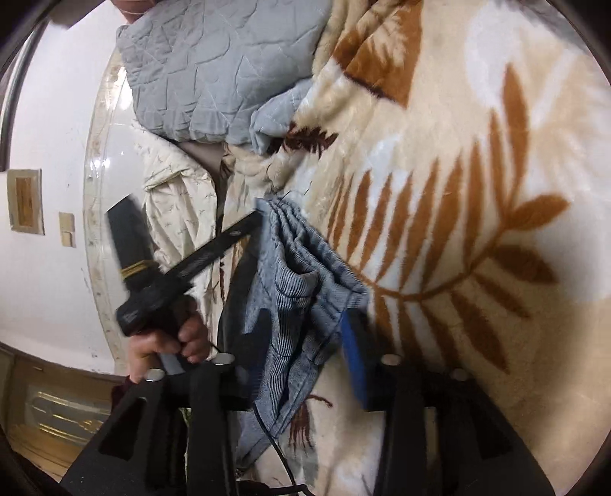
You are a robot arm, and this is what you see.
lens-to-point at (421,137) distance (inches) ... 3.7
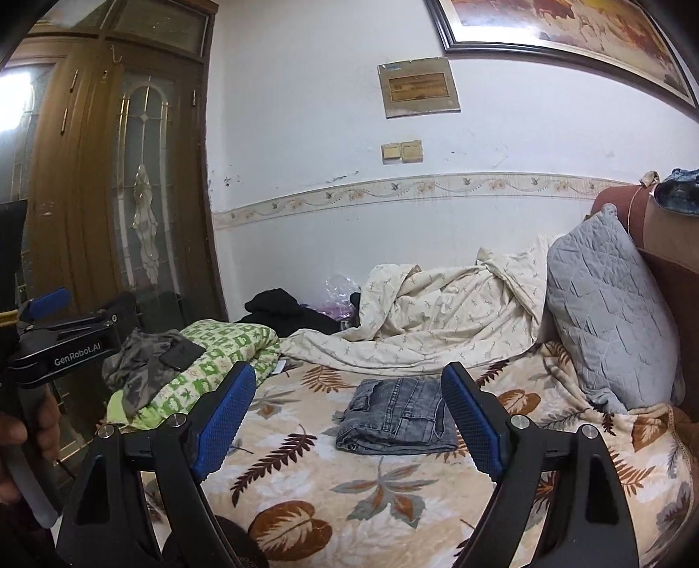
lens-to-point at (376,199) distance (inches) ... 43.0
